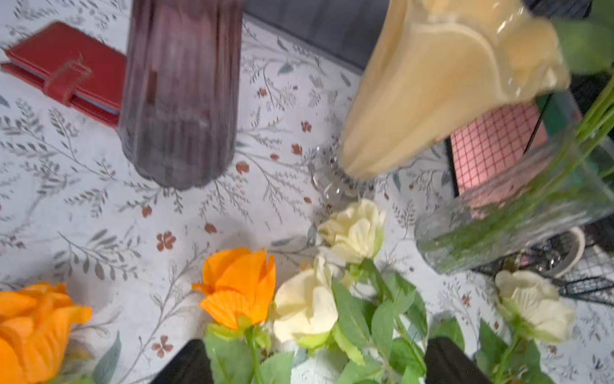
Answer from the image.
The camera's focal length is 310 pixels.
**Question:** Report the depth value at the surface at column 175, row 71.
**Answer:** 202 mm

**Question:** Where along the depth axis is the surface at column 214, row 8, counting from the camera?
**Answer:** 172 mm

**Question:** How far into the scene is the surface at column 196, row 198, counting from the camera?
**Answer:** 305 mm

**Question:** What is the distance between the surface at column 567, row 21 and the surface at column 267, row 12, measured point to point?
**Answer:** 395 mm

